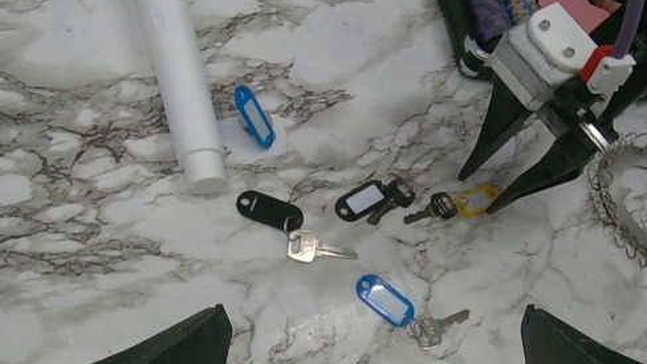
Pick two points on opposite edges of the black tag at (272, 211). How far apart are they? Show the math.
Physical size: about 4.9 cm
Endpoints: (237, 199), (302, 223)
Size in the image = sqrt((302 - 237)^2 + (223 - 199)^2) = 69 px
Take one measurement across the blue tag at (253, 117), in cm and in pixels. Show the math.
Physical size: about 4.8 cm
Endpoints: (238, 86), (269, 147)
Size in the image = sqrt((269 - 238)^2 + (147 - 86)^2) = 68 px
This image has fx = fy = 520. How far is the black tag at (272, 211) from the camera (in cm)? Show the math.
Distance from the camera = focal length * physical size / size in the image = 520 * 4.9 / 69 = 36.9 cm
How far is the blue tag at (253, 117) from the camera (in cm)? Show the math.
Distance from the camera = focal length * physical size / size in the image = 520 * 4.8 / 68 = 36.7 cm
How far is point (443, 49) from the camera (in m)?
0.510
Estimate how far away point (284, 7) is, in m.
0.452
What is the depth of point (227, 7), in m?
0.428
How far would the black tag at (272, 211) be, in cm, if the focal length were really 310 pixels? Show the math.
Distance from the camera = focal length * physical size / size in the image = 310 * 4.9 / 69 = 22.0 cm
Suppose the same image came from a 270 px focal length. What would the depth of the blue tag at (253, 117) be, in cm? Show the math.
Distance from the camera = focal length * physical size / size in the image = 270 * 4.8 / 68 = 19.1 cm
